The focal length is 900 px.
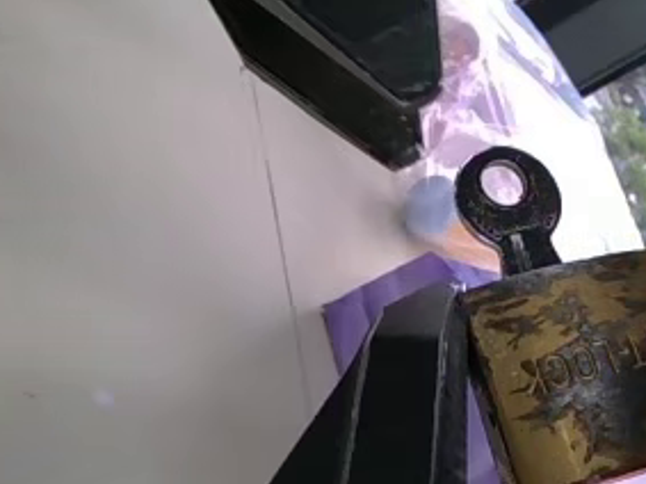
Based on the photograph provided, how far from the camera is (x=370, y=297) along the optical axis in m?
0.333

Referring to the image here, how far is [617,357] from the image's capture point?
0.095 meters

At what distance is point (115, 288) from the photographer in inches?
10.40

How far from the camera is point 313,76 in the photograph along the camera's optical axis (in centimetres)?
10.9

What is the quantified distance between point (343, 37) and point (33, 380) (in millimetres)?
156

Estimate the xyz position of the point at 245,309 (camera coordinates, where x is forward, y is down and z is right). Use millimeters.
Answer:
(314, 23, -26)

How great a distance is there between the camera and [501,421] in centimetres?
9.4

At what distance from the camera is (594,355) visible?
9.6cm

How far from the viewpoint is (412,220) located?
44.2cm

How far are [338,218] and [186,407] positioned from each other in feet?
0.530

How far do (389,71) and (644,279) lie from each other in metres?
0.038

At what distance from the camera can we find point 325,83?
109 millimetres

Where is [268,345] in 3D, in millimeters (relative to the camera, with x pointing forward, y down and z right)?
(316, 36, -18)

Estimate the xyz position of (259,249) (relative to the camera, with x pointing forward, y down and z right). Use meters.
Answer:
(0.340, 0.003, -0.023)

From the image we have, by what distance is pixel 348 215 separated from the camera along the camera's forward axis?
1.364 feet
